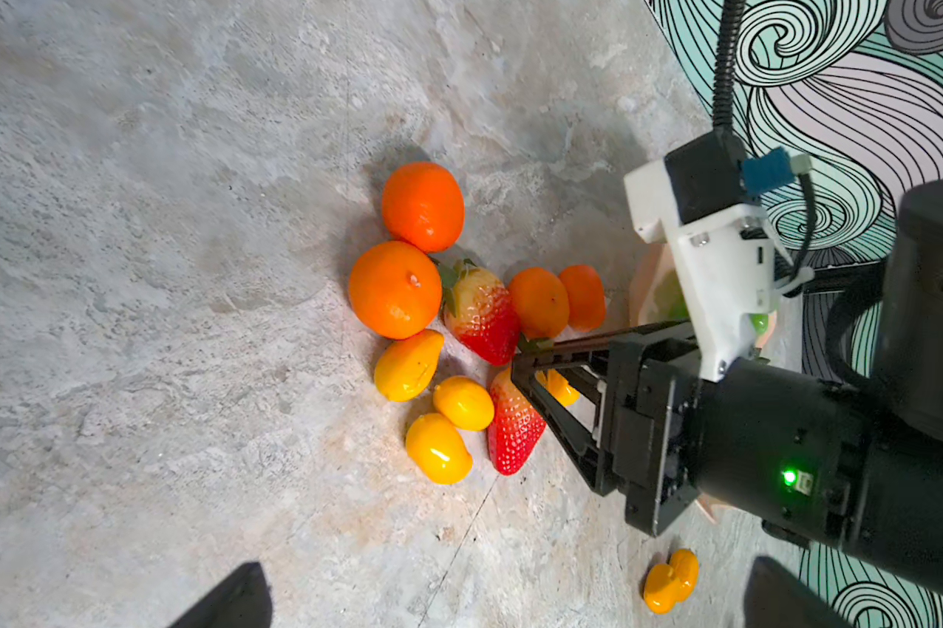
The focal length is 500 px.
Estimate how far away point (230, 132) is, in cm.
20.3
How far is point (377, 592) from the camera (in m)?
0.231
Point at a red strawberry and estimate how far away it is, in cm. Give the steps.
Position in the image: (482, 320)
Edges: (459, 262), (498, 365)
Apparent span = √((498 - 459)² + (365 - 262)²) = 110 px
Actual span ≈ 6.0 cm
Distance = focal length · actual span / apparent span = 500 · 6.0 / 110 = 27.3 cm
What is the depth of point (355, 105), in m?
0.247
